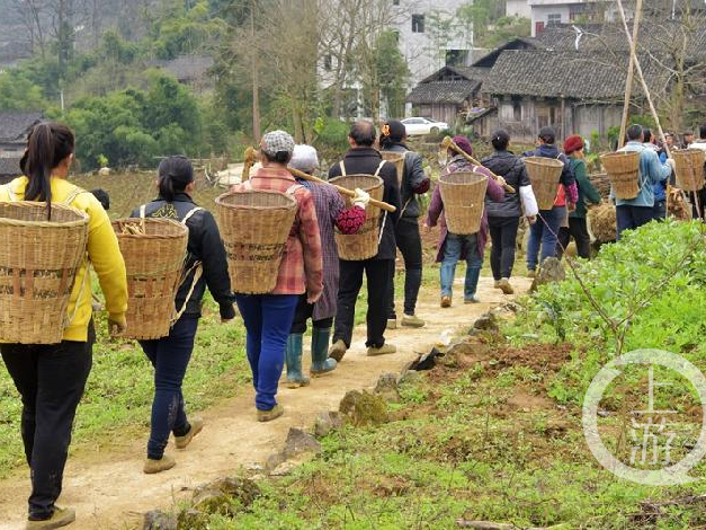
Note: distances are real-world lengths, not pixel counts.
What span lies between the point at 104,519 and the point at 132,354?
175 inches

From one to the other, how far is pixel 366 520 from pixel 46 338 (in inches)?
68.0

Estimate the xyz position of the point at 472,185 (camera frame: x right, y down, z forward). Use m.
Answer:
(1.17, -0.78, 10.94)

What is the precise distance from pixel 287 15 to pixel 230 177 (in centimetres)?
729

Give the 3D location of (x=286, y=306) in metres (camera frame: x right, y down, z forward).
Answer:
(-0.44, 0.27, 7.50)

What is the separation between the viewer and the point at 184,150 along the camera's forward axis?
188 feet

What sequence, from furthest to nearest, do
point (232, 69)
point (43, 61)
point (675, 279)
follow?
point (43, 61), point (232, 69), point (675, 279)

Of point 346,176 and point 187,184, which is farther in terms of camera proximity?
point 346,176

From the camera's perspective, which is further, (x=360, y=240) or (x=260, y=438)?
(x=360, y=240)

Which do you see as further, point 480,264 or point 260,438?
point 480,264

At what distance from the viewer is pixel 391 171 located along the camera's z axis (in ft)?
30.3

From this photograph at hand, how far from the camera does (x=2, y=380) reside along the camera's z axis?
9338 millimetres

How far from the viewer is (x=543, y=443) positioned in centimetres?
596

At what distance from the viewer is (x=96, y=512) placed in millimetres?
5977

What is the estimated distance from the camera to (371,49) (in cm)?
4971

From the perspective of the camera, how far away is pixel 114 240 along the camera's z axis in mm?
5599

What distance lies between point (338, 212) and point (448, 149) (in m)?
3.71

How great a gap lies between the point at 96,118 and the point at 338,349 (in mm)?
50765

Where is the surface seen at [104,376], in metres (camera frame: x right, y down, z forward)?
(-2.06, 0.92, 9.33)

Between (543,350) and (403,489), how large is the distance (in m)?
2.89

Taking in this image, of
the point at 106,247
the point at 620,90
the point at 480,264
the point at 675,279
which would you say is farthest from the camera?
the point at 620,90

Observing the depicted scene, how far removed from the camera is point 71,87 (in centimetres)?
7413

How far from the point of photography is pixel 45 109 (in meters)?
66.6
